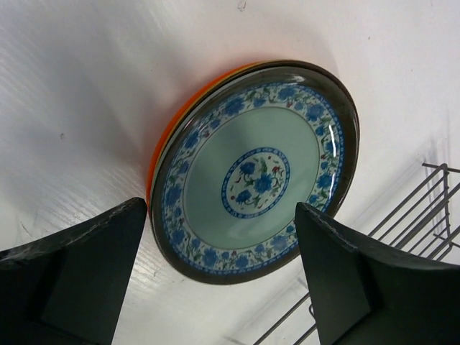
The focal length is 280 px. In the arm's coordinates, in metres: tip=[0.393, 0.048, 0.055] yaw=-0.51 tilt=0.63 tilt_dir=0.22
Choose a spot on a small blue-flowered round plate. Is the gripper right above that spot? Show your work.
Small blue-flowered round plate: at (254, 172)
Spot straight below the gripper: (199, 185)
Error right in the image ≈ 0.038 m
Error up in the image ≈ 0.000 m
Image right, in the arm's axes = (cos(yaw), sin(yaw)) = (cos(-0.51), sin(-0.51)) = (0.873, -0.488)
Image up, in the arm's axes = (-sin(yaw), cos(yaw)) = (0.488, 0.873)
Move = error right × image right + error up × image up = 0.038 × (0.873, -0.488) + 0.000 × (0.488, 0.873) = (0.033, -0.019) m
Goal = tip + move = (0.393, 0.048) + (0.033, -0.019) = (0.426, 0.029) m
Distance to move = √(0.033² + (-0.019)²) = 0.038 m
Lined up (within 0.02 m)? 0.038 ≥ 0.02, so no
